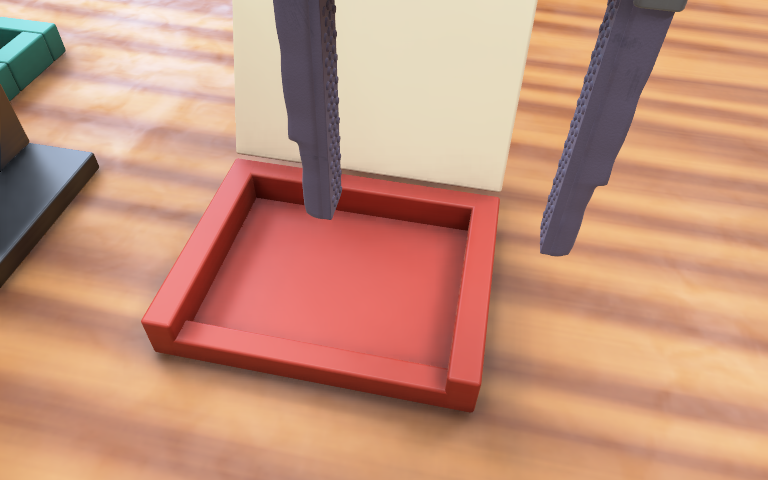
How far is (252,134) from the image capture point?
39.9 cm

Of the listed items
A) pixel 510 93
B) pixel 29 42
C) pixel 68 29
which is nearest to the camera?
pixel 510 93

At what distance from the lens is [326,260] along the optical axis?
1.228 ft

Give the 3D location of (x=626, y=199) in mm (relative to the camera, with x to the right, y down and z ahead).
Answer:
(175, -29, 432)

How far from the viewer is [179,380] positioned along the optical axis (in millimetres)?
325

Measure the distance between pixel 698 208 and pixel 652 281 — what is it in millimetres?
87

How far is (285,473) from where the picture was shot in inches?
11.47

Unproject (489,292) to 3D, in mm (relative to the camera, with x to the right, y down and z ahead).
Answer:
(59, 29, 333)

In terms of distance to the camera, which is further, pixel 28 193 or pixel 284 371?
pixel 28 193

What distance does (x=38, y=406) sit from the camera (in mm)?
313

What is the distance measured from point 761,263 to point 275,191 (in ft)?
1.063

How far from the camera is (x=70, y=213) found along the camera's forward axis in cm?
41.1

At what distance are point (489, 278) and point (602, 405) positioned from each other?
3.53 inches

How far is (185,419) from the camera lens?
309 mm

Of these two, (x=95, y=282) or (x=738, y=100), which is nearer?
(x=95, y=282)

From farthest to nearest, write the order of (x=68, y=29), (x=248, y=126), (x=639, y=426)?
(x=68, y=29) → (x=248, y=126) → (x=639, y=426)

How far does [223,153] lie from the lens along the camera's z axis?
45.8 centimetres

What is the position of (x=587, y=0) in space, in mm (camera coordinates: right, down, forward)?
(221, -260, 651)

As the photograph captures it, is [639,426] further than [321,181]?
Yes

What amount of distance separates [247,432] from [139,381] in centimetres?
6.9

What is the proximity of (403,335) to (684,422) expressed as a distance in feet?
0.506

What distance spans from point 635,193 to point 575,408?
18.9 centimetres

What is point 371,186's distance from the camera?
0.391 metres
